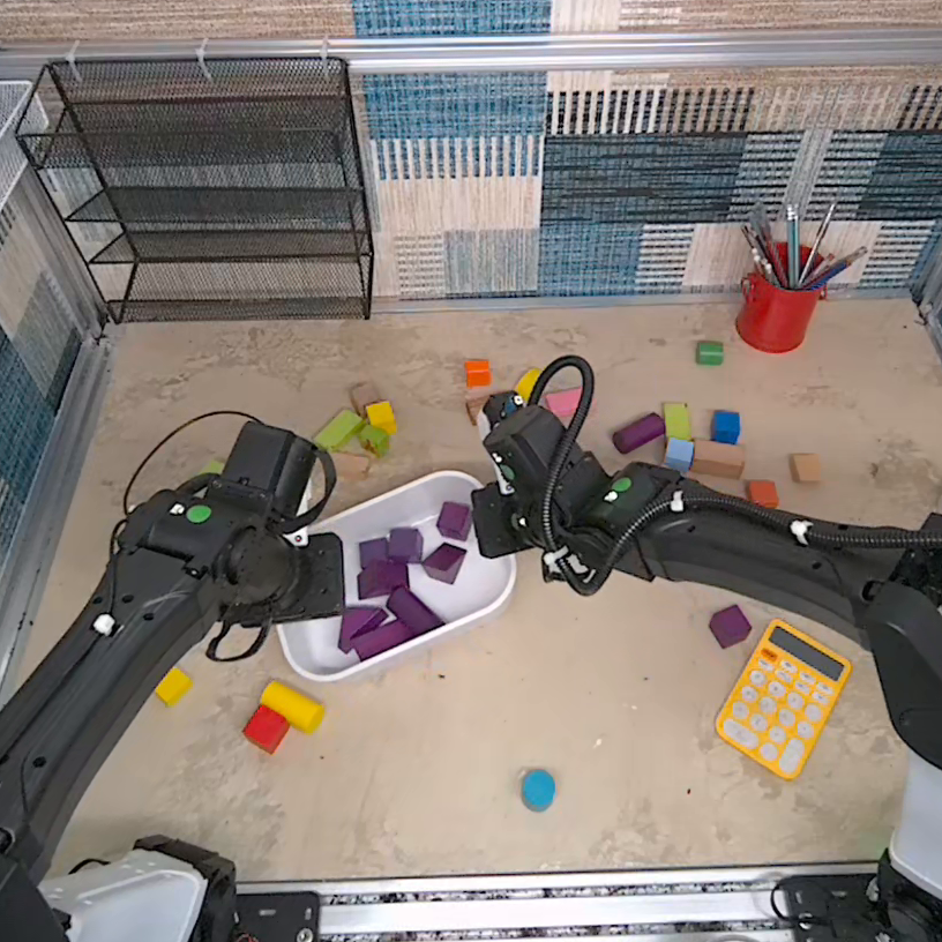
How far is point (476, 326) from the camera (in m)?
1.21
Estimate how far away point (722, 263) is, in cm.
123.5
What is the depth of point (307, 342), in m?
1.20
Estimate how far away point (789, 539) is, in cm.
54.8
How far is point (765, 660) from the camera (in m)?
0.89
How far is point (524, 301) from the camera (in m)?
1.27
